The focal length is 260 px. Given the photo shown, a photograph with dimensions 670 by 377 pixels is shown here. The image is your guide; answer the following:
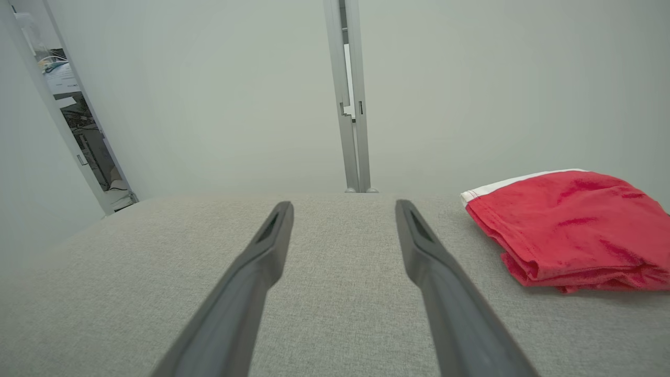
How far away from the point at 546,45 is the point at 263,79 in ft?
2.31

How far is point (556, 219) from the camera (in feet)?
0.84

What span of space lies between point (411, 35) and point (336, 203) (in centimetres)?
44.9

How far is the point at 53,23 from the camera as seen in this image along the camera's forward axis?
85.6 centimetres

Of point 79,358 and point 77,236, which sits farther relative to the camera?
point 77,236

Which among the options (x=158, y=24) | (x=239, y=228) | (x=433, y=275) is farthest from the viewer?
(x=158, y=24)

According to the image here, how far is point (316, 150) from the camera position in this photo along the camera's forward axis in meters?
0.80

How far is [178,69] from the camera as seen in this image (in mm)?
807

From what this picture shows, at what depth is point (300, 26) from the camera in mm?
663

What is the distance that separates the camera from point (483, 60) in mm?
587

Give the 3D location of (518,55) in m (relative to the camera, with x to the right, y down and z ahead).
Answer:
(0.413, -0.297, 0.564)

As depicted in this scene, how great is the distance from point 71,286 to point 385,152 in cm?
70.0

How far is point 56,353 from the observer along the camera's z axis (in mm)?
255

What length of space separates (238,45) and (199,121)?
0.30 meters

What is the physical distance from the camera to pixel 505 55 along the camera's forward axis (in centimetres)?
57.0

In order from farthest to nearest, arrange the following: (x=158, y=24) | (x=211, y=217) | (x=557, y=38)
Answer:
(x=158, y=24) → (x=557, y=38) → (x=211, y=217)

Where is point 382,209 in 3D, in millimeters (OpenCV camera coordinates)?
(79, 36, 428)

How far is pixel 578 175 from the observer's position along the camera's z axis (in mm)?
303

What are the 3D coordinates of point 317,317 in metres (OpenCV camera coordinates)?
(-0.017, 0.127, 0.250)

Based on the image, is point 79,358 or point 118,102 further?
point 118,102

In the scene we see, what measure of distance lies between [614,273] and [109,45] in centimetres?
130.7

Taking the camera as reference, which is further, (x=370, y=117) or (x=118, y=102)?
(x=118, y=102)

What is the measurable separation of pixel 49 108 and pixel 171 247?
2.494 feet
